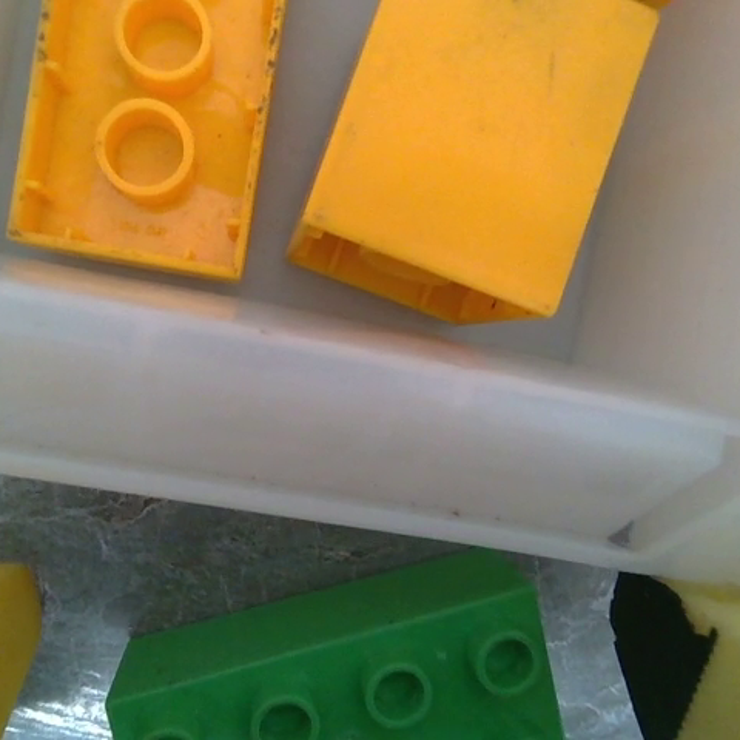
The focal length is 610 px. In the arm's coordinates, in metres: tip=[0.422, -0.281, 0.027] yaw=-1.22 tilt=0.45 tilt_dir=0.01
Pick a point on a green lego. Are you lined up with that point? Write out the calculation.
Green lego: at (267, 679)
Going straight down, the gripper lands at: (313, 596)
Gap right in the picture ≈ -0.008 m
Gap up in the picture ≈ -0.007 m
Picture right, in the arm's axes = (cos(yaw), sin(yaw)) = (cos(-1.22), sin(-1.22)) = (0.344, -0.939)
Picture up, in the arm's axes = (-sin(yaw), cos(yaw)) = (0.939, 0.344)
Move = gap right × picture right + gap up × picture up = -0.008 × (0.344, -0.939) + (-0.007) × (0.939, 0.344) = (-0.009, 0.005) m
Target = tip + move = (0.422, -0.281) + (-0.009, 0.005) = (0.413, -0.276) m
Length of the move = √((-0.009)² + 0.005²) = 0.010 m
Lined up (within 0.02 m)? 0.010 < 0.02, so yes
